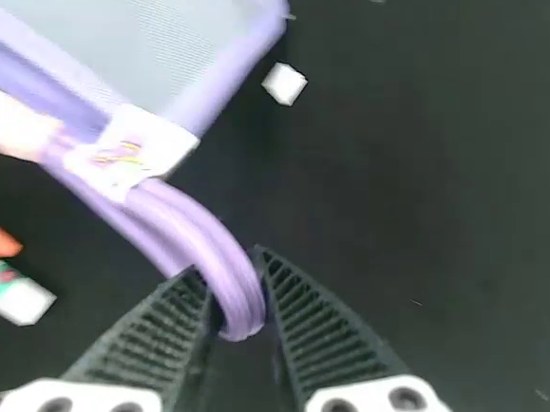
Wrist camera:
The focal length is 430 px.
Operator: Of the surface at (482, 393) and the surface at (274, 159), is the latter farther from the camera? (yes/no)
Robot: no
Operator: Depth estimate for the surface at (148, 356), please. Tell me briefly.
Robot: Roughly 0.090 meters.
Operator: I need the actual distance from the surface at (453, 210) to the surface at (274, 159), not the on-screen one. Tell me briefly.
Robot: Close to 0.164 meters.
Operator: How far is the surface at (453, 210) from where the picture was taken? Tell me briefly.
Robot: Around 0.366 meters.
